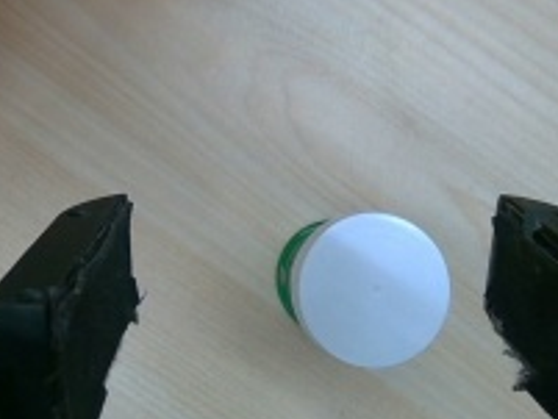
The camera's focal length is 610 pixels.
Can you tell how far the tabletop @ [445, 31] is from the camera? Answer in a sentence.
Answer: The camera is separated from the tabletop @ [445, 31] by 219 millimetres.
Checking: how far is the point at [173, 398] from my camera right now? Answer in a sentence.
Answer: The estimated depth of the point at [173, 398] from the camera is 200 millimetres.
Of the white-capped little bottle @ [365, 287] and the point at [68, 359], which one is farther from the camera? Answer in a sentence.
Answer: Of the two, the point at [68, 359] and the white-capped little bottle @ [365, 287], the farther is the white-capped little bottle @ [365, 287].
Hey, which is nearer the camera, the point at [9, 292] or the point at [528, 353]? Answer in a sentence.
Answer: In the comparison between the point at [9, 292] and the point at [528, 353], the closer to the camera is the point at [9, 292].
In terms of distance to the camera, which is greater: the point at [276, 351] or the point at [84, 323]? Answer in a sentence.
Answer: Of the two, the point at [276, 351] and the point at [84, 323], the farther is the point at [276, 351].
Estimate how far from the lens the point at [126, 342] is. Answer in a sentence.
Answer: Seen from the camera, the point at [126, 342] lies at a depth of 200 millimetres.
